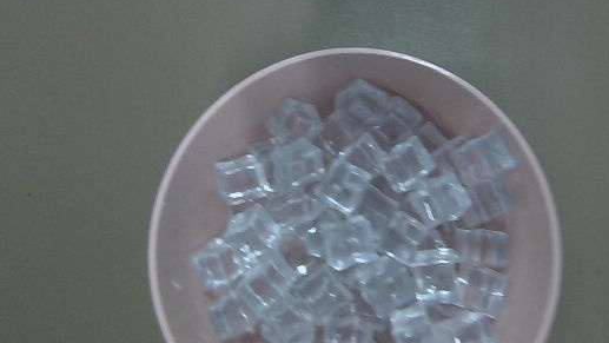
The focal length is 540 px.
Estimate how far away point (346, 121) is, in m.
0.319
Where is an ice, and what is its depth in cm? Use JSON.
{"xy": [242, 178], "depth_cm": 31.0}
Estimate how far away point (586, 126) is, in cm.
37.5
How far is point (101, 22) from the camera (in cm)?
40.1
